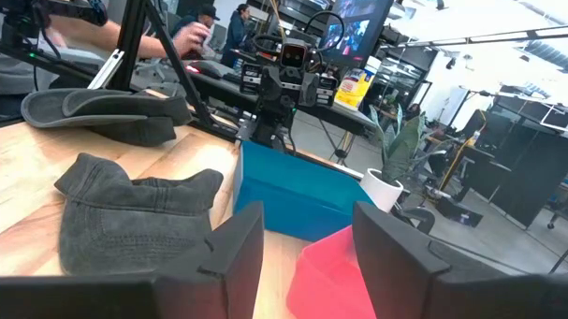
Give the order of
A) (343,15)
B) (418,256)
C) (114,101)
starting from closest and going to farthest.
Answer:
(418,256) < (114,101) < (343,15)

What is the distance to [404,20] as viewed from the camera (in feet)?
15.024

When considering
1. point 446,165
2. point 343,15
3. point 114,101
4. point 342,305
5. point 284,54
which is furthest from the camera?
point 446,165

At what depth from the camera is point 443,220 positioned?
3.582m

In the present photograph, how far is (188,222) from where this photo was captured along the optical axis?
13.36 inches

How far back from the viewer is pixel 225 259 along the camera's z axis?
0.207 feet

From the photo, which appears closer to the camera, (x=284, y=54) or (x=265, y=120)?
(x=284, y=54)

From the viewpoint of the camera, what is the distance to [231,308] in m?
0.063

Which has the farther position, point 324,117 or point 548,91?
point 548,91

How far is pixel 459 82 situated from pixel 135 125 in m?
5.318

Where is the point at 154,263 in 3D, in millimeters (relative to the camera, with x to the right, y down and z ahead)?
(-120, 97, 281)

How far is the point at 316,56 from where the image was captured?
62.5 cm

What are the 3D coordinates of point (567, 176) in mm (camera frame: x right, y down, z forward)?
(3755, 224, 4007)

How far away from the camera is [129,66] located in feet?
2.317

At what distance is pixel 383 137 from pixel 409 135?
0.074 metres

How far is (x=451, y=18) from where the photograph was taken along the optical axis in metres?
4.343

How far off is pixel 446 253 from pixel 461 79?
5.557 m

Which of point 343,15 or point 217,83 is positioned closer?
point 217,83

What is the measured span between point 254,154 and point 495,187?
4.841 meters

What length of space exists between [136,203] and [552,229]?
543.8cm

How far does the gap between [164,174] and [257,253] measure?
1.448ft

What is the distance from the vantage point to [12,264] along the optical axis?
256 mm

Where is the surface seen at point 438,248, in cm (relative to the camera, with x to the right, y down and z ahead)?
(3.6, 2.1, 7.1)
